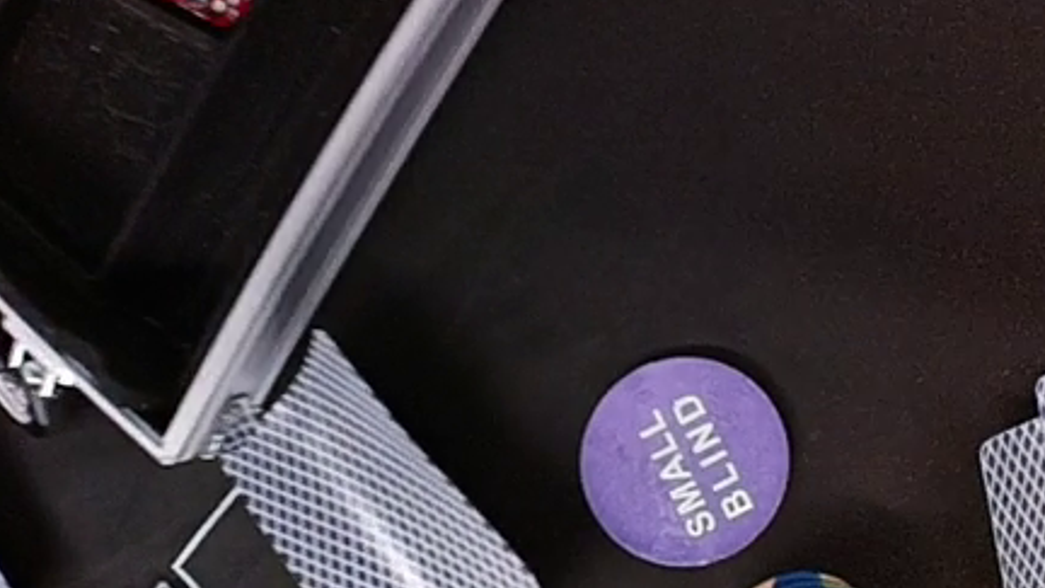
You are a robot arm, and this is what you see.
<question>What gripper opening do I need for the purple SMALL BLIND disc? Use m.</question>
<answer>0.047 meters</answer>
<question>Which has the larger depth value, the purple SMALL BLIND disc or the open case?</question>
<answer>the open case</answer>
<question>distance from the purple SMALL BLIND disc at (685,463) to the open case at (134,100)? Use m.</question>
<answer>0.179 meters</answer>
